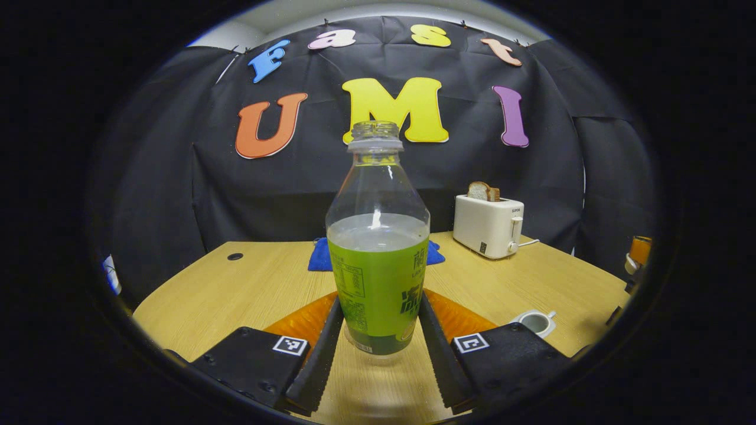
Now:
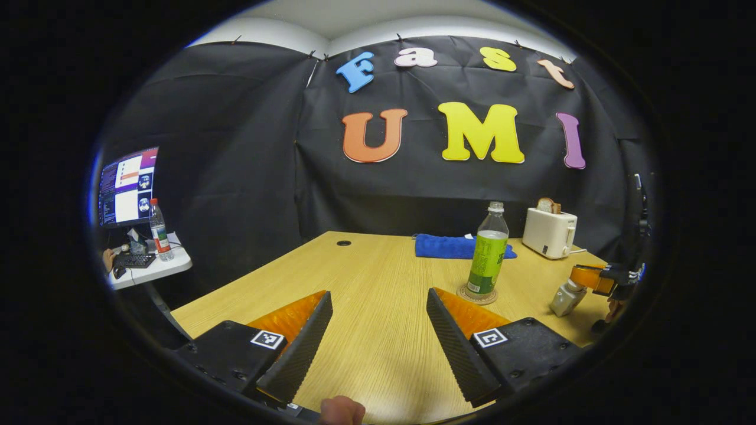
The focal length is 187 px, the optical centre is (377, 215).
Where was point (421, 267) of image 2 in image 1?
[310, 282]
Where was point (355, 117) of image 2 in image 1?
[251, 108]
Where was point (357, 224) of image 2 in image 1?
[256, 231]
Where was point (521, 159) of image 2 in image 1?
[443, 138]
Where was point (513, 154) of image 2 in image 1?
[433, 131]
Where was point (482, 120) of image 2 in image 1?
[394, 95]
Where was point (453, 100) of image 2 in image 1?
[362, 76]
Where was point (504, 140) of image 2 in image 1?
[421, 116]
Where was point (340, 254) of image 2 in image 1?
[226, 271]
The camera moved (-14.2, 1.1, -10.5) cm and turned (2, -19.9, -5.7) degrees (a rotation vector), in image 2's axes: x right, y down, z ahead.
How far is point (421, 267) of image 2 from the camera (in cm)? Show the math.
Same point in image 1: (310, 282)
Lens distortion: too large to triangulate
Depth ≈ 44.0 cm
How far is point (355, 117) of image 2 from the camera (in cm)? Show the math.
Same point in image 1: (251, 108)
Lens distortion: too large to triangulate
Depth ≈ 74.6 cm
